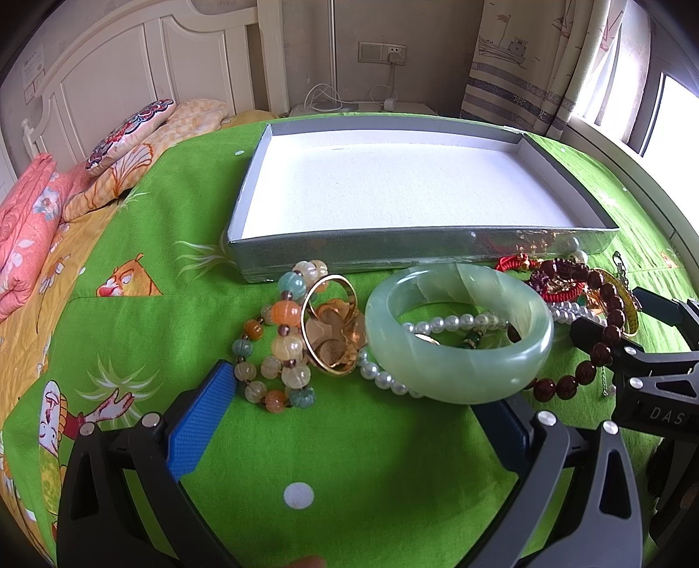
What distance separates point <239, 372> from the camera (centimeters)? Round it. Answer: About 11 cm
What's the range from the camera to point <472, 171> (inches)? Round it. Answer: About 9 in
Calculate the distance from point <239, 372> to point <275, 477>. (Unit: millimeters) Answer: About 49 mm
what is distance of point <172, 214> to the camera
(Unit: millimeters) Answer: About 183 mm
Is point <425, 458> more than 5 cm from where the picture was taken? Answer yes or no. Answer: Yes
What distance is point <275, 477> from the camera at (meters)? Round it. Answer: About 0.09 m
